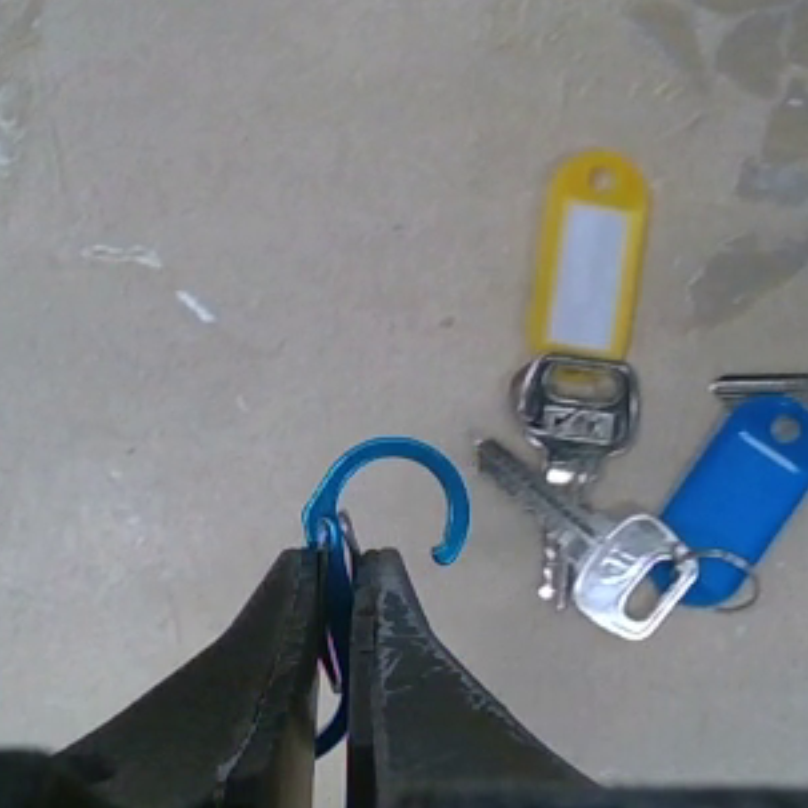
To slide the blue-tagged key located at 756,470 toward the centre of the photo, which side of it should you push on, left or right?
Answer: Right
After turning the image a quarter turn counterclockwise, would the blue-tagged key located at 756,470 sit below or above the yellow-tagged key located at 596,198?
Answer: Above
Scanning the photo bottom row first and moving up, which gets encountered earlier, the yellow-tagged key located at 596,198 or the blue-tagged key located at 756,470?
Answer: The blue-tagged key
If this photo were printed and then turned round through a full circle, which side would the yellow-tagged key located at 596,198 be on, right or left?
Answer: Right
